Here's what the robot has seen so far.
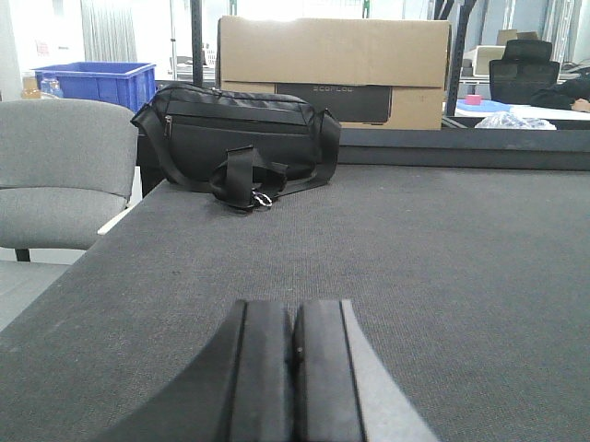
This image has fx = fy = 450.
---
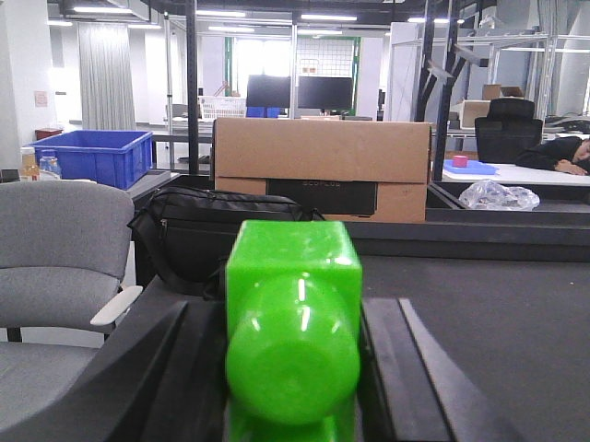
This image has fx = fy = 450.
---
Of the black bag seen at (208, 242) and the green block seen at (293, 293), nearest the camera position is the green block.
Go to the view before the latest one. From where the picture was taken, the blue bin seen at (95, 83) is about 1.418m away.
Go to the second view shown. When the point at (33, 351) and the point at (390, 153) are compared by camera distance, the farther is the point at (33, 351).
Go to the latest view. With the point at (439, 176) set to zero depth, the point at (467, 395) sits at -1.866m.
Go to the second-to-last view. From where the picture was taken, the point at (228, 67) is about 0.912m away.
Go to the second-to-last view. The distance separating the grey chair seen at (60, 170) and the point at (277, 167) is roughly 0.733m.
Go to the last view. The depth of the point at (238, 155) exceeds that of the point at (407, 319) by 0.865m.
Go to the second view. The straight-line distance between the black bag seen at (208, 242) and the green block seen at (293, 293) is 0.740m.
